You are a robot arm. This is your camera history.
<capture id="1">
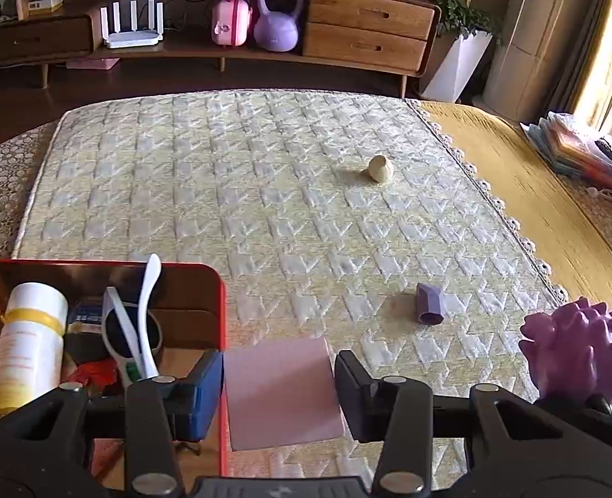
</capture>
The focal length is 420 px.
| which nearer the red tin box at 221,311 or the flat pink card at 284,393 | the flat pink card |
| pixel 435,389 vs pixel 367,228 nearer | pixel 435,389 |
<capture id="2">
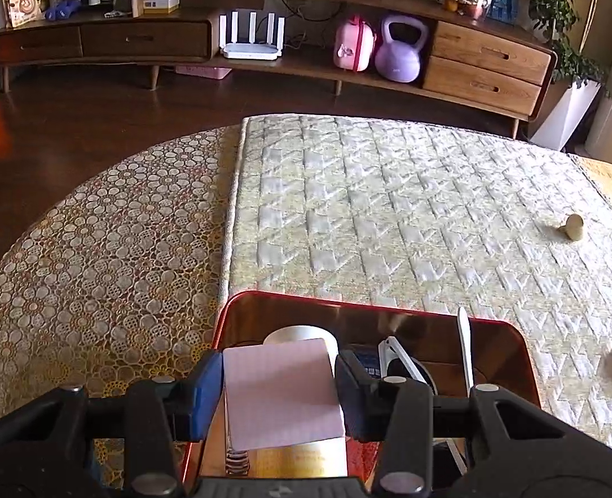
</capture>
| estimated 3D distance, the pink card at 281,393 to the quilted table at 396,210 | 31.5 cm |
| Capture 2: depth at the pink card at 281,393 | 12.4 cm |
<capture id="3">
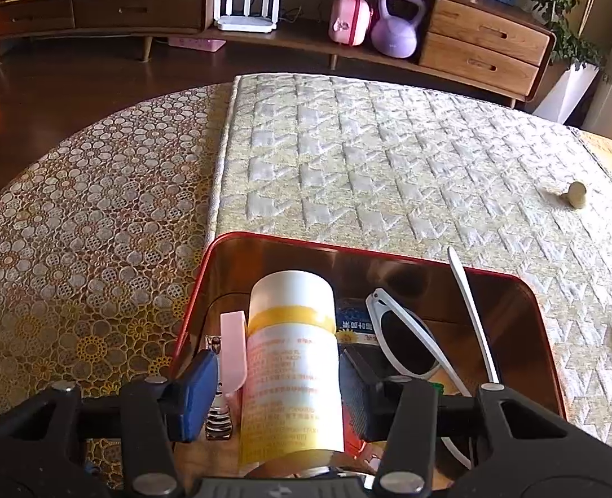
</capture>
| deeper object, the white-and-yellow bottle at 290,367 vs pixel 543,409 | the white-and-yellow bottle at 290,367 |
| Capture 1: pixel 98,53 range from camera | 143.3 cm |
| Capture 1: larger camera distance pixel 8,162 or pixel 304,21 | pixel 304,21 |
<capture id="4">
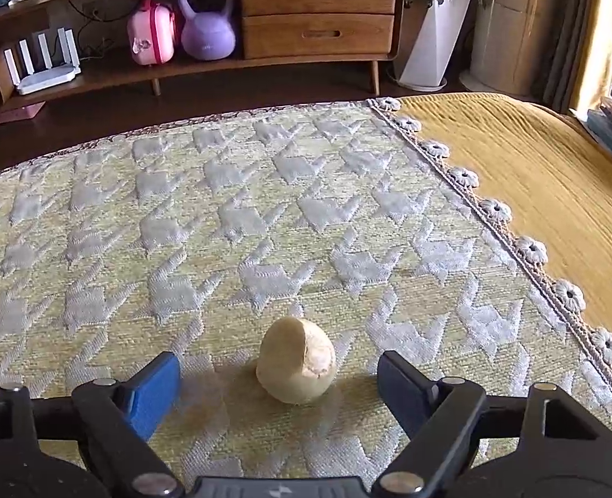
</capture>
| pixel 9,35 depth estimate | 106.8 cm |
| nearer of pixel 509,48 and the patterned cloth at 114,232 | the patterned cloth at 114,232 |
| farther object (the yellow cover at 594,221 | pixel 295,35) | pixel 295,35 |
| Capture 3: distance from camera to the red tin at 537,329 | 20.4 cm |
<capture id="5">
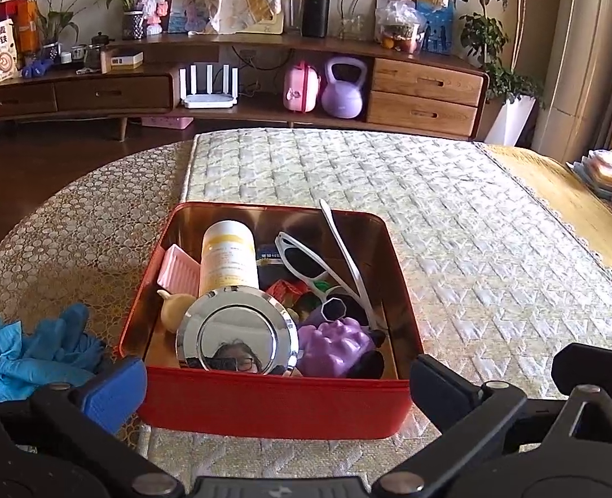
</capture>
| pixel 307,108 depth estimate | 176.7 cm |
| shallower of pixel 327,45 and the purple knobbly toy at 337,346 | the purple knobbly toy at 337,346 |
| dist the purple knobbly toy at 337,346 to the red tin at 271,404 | 5.4 cm |
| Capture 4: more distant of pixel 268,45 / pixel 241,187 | pixel 268,45 |
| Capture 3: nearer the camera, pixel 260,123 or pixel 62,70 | pixel 260,123 |
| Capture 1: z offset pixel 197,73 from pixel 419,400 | 158.6 cm |
